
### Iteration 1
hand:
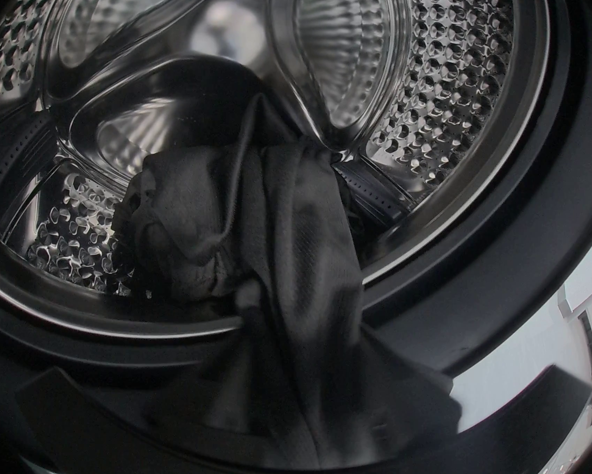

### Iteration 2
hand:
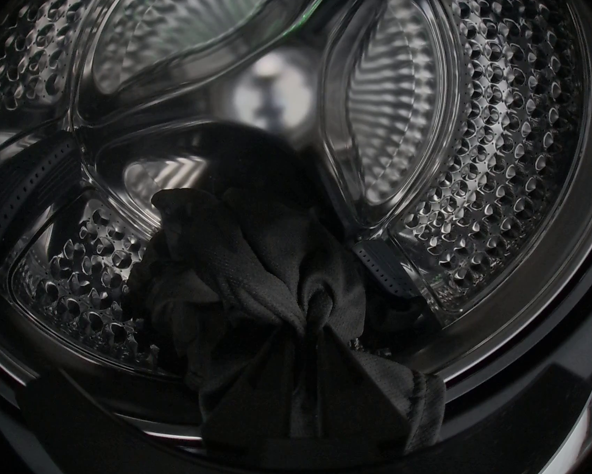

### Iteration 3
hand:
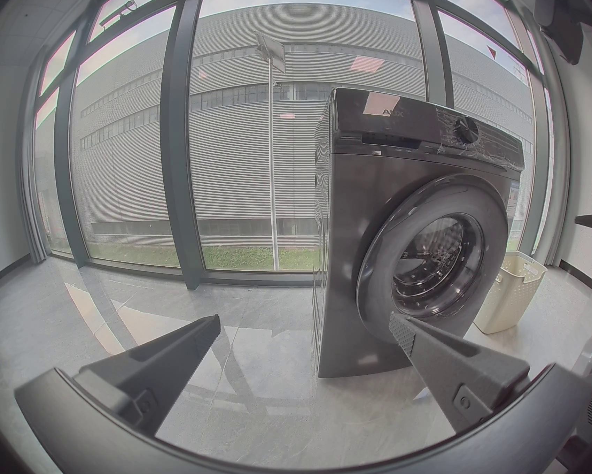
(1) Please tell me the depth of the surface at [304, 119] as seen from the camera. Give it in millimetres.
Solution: 811 millimeters
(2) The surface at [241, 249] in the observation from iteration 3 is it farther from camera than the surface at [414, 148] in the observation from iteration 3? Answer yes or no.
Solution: yes
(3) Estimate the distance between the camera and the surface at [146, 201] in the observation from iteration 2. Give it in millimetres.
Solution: 200 millimeters
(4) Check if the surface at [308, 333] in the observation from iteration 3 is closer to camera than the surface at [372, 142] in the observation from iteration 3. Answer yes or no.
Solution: no
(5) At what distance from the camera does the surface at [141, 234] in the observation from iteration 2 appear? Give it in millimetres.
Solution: 215 millimeters
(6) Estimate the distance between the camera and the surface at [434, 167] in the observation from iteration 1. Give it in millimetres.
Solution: 192 millimeters
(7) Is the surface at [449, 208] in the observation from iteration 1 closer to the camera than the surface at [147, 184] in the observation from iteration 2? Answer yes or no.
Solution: yes
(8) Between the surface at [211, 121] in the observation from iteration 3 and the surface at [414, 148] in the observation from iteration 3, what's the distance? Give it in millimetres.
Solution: 990 millimeters
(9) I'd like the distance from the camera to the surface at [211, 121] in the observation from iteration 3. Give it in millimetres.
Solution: 820 millimeters
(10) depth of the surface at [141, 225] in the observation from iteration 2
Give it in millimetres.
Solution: 211 millimeters
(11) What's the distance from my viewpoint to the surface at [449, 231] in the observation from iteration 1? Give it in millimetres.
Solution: 89 millimeters
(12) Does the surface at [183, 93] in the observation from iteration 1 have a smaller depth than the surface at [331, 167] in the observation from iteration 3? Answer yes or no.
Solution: yes
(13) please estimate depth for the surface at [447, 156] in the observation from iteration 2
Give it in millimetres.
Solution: 203 millimeters
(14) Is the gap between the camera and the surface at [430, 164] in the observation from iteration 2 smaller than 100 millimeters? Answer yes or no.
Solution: no
